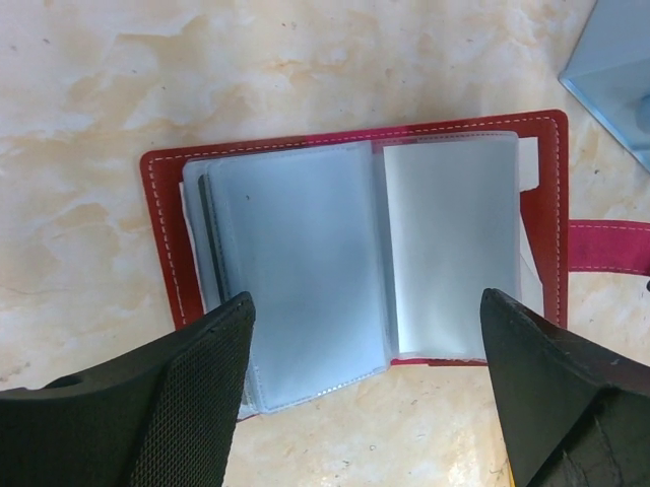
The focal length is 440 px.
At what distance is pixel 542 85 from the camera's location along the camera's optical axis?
0.695 feet

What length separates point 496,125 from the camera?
6.01 inches

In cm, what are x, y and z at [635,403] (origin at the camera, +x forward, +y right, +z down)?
(5.9, 4.5, 2.3)

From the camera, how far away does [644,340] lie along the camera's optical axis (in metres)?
0.28

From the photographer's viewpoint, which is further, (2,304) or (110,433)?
(2,304)

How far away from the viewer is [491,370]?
130 mm

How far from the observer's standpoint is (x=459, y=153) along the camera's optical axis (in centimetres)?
14.6

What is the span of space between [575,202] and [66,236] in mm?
239

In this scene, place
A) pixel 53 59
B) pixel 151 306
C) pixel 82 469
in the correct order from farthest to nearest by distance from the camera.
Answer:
1. pixel 151 306
2. pixel 53 59
3. pixel 82 469

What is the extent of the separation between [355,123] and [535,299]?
9.9 cm

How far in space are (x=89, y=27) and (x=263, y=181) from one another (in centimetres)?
6.8

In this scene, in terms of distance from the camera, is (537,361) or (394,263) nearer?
(537,361)

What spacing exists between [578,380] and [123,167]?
14.2cm

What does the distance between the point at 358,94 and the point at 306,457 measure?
15.5 centimetres

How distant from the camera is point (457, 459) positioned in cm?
22.8

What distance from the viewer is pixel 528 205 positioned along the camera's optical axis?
0.16 metres

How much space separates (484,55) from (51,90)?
0.17m

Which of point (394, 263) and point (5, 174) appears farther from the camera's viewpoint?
point (394, 263)

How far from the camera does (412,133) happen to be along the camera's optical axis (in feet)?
0.53

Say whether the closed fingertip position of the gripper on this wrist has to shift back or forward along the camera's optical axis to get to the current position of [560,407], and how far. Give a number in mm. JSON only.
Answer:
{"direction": "back", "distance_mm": 65}

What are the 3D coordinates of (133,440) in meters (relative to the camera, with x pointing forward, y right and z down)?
(0.074, -0.031, 0.032)

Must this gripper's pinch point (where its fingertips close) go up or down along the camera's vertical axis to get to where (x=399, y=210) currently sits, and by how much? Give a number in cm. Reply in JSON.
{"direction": "up", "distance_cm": 3.2}

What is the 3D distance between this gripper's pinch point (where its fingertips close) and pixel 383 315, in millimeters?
29

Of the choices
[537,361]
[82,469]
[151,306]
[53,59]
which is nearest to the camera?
[82,469]

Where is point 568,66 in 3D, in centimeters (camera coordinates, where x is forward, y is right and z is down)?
(21.4, 12.6, -9.2)

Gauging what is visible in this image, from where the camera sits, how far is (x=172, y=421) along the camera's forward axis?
0.289 feet

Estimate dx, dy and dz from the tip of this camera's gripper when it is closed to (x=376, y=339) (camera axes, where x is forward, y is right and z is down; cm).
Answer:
(2.6, 0.5, 1.9)
